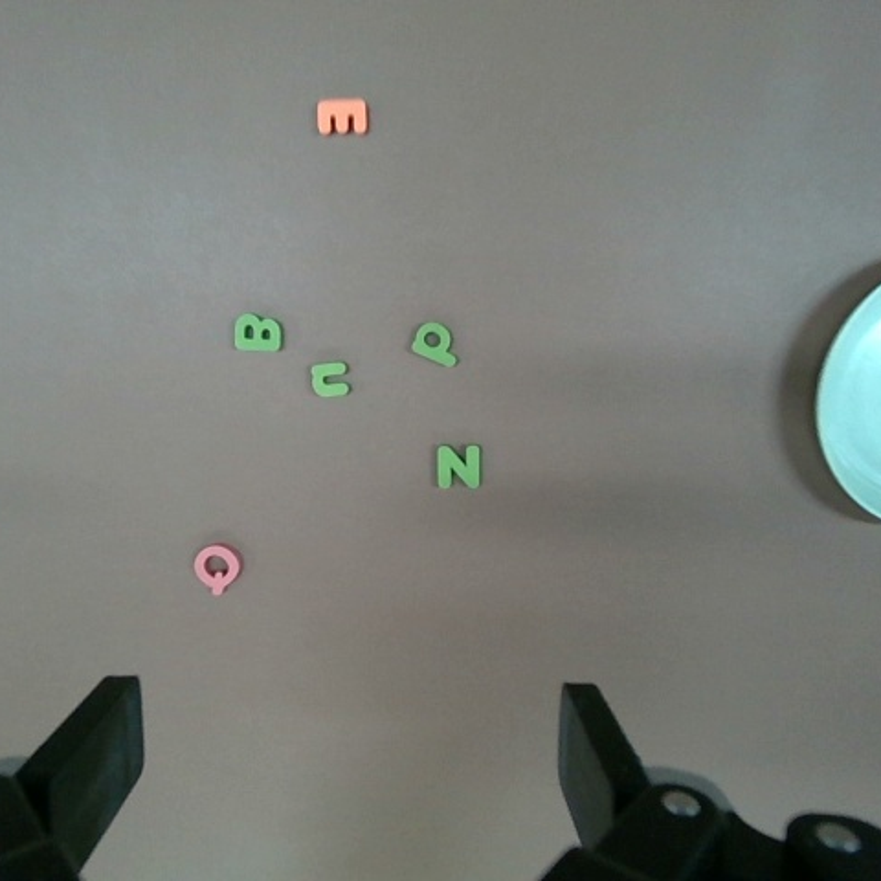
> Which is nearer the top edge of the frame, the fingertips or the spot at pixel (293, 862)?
the fingertips
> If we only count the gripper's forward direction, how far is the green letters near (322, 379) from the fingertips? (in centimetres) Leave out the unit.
34.6
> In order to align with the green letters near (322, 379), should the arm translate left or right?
left
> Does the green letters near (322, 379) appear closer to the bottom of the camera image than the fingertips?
no
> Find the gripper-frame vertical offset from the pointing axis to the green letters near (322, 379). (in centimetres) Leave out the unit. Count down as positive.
-8.1
